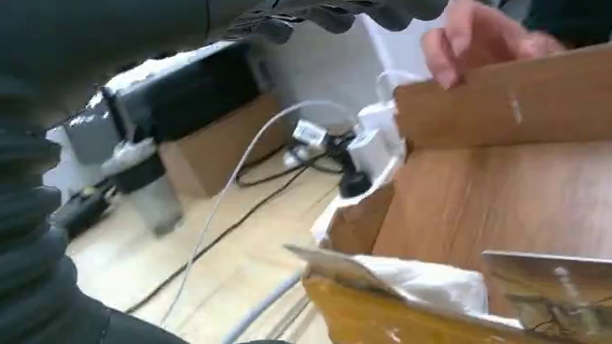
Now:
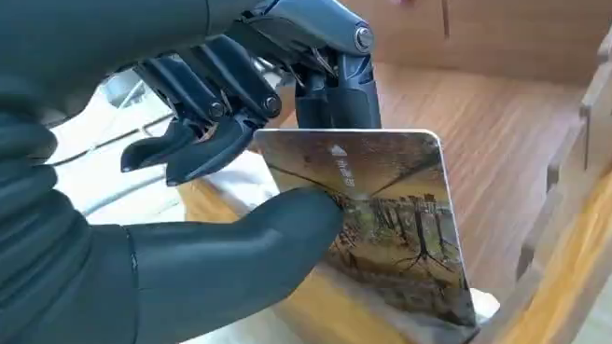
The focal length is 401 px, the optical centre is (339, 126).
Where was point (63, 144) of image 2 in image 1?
[133, 282]
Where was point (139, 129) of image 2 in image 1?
[206, 249]
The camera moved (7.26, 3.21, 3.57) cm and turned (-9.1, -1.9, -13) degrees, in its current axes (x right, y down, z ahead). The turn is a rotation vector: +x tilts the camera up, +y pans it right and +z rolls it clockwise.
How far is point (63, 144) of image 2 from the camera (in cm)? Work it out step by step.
In image 1: (133, 282)
Lens distortion: small
Corrected for the turn = (133, 282) rotated by (9.1, 1.9, 13) degrees = (136, 166)
Shift in x = 136 − 63 = 73 px
Pixels from centre = 136 − 339 = -203 px
Depth = (focal length × move right − pixels from centre × move ahead) ÷ shift = (401 × 7.26 − (-203) × 3.57) ÷ 73 = (2911.26 − (-724.71)) ÷ 73 = 3635.97 ÷ 73 = 49.8 cm
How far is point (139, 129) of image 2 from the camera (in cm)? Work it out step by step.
In image 1: (206, 249)
Lens distortion: small
Corrected for the turn = (206, 249) rotated by (9.1, 1.9, 13) degrees = (208, 152)
Shift in x = 208 − 139 = 69 px
Pixels from centre = 208 − 339 = -131 px
Depth = (focal length × move right − pixels from centre × move ahead) ÷ shift = (401 × 7.26 − (-131) × 3.57) ÷ 69 = (2911.26 − (-467.67)) ÷ 69 = 3378.93 ÷ 69 = 49.0 cm
